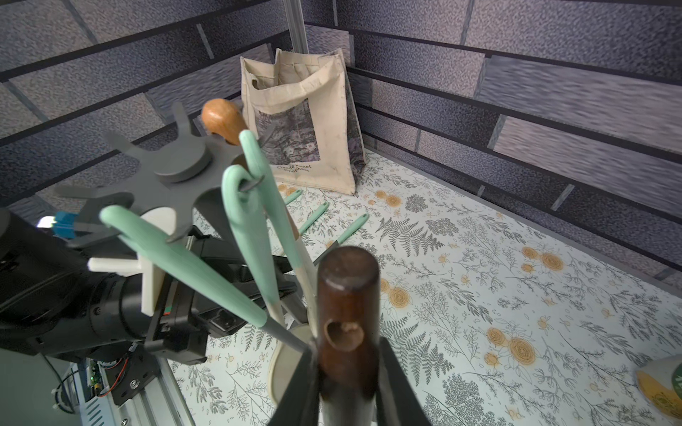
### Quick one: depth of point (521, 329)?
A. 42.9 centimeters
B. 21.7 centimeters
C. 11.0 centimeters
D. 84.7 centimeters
A

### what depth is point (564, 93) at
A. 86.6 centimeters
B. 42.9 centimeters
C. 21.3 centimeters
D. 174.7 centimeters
B

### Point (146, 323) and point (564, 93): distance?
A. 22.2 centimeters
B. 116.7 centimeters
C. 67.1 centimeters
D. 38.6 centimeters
C

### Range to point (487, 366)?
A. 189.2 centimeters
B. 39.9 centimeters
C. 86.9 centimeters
B

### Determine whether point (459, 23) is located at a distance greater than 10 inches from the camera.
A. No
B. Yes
B

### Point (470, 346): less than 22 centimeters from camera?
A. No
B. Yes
A

